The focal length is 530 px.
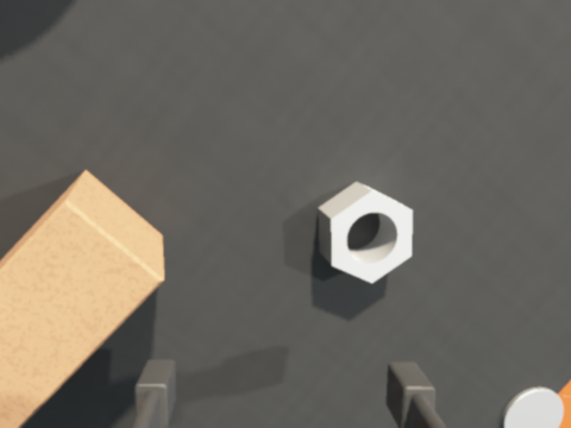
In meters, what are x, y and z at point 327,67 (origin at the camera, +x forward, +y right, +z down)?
(0.162, 0.013, -0.044)

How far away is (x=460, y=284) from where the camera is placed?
19.3cm

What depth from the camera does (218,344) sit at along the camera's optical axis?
177 millimetres

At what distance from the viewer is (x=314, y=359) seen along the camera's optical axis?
0.615ft

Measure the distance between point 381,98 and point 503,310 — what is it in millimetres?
92

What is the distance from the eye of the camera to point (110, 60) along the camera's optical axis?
0.481 feet

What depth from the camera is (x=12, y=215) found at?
5.95 inches

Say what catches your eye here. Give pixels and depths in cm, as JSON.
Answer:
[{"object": "box", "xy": [37, 313], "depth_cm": 12.2}, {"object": "nut", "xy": [383, 243], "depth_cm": 17.4}, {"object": "coin", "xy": [533, 409], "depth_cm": 21.3}]

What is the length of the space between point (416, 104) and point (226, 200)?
0.067 metres

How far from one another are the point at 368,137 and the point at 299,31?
0.128 ft

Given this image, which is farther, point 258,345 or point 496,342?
point 496,342

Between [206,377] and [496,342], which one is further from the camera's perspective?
[496,342]

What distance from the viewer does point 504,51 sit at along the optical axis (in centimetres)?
17.4

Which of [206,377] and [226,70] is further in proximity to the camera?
[206,377]

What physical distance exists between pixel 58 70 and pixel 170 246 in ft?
0.198

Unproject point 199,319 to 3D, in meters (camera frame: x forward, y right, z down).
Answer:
(0.173, -0.028, 0.034)

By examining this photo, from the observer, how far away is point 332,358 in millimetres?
189

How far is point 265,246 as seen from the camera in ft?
0.564
